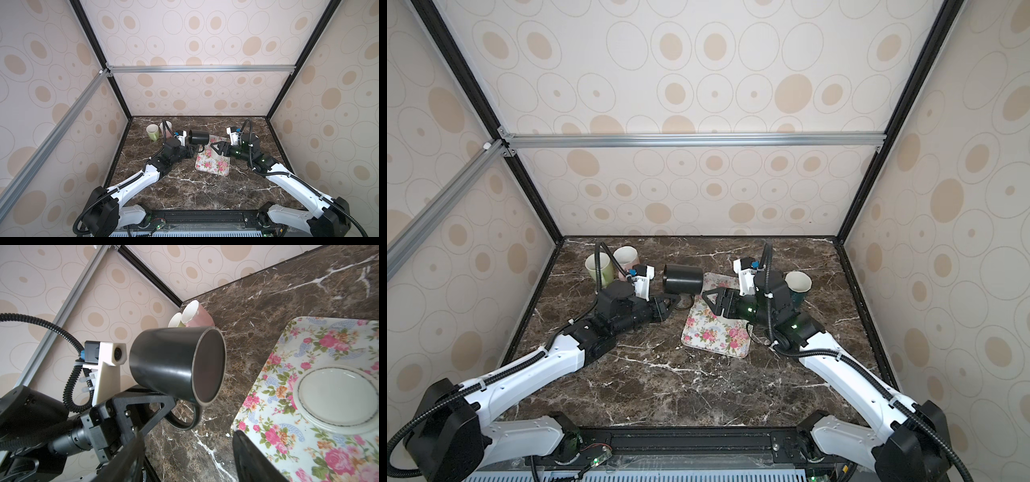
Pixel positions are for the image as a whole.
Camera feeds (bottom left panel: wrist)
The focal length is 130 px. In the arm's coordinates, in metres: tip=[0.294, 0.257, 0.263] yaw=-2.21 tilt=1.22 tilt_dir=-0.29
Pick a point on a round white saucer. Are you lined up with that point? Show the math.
Round white saucer: at (336, 396)
Where the gripper would land if it went straight down: (281, 452)
Error right in the image ≈ 0.098 m
Error up in the image ≈ 0.047 m
Image right, in the arm's axes = (cos(yaw), sin(yaw)) = (cos(-2.21), sin(-2.21)) = (-0.597, -0.803)
Image up, in the arm's axes = (-sin(yaw), cos(yaw)) = (0.803, -0.597)
Move = error right × image right + error up × image up = 0.098 × (-0.597, -0.803) + 0.047 × (0.803, -0.597) = (-0.021, -0.107) m
Goal = tip + move = (0.294, 0.257) + (-0.021, -0.107) = (0.273, 0.150) m
Distance to move = √((-0.021)² + (-0.107)²) = 0.109 m
Lined up (within 0.02 m)? 0.109 ≥ 0.02, so no
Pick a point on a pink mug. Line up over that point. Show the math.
Pink mug: at (201, 317)
Where the gripper would land if it went straight down: (281, 452)
Error right in the image ≈ -0.085 m
Error up in the image ≈ 0.349 m
Image right, in the arm's axes = (cos(yaw), sin(yaw)) = (cos(-2.21), sin(-2.21)) = (-0.597, -0.803)
Image up, in the arm's axes = (-sin(yaw), cos(yaw)) = (0.803, -0.597)
Move = error right × image right + error up × image up = -0.085 × (-0.597, -0.803) + 0.349 × (0.803, -0.597) = (0.331, -0.140) m
Goal = tip + move = (0.294, 0.257) + (0.331, -0.140) = (0.625, 0.117) m
Distance to move = √(0.331² + (-0.140)²) = 0.359 m
Lined up before the move (within 0.02 m)? 0.359 ≥ 0.02, so no
